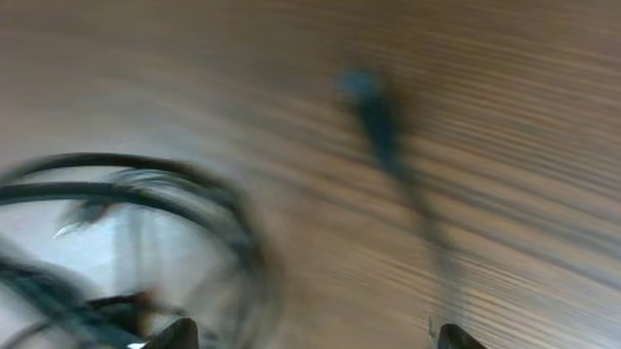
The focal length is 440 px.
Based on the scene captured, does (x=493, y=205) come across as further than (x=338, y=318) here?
No

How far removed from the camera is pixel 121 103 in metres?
0.227

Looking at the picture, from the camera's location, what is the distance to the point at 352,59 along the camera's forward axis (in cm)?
17.0

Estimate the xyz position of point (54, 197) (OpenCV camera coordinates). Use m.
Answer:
(-0.153, 0.014, 0.263)

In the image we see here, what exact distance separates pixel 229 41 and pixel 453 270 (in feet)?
0.439

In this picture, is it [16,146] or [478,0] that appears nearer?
[478,0]

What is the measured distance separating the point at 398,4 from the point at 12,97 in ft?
0.775

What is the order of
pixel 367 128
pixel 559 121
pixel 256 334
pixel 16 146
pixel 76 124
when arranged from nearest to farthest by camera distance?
pixel 559 121, pixel 367 128, pixel 256 334, pixel 76 124, pixel 16 146

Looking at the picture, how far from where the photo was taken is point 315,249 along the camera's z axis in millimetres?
189

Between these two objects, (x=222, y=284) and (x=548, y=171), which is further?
(x=222, y=284)

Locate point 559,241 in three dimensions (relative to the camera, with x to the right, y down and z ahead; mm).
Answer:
(86, 23, 147)

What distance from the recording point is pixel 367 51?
167 millimetres

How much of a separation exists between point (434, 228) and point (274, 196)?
0.232 ft

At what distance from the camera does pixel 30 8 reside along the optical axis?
0.811 ft

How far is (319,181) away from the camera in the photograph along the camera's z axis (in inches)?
7.23

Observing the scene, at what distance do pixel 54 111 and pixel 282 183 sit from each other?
0.151m

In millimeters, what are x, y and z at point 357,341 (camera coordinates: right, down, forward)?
(20, 72, 187)

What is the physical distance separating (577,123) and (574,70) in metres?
0.017

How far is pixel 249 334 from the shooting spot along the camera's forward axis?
0.213 m

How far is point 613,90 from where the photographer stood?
0.441 ft

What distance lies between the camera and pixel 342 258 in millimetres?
184

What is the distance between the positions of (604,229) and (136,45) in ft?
0.701

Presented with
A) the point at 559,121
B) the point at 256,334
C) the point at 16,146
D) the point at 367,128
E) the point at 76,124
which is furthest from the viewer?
the point at 16,146
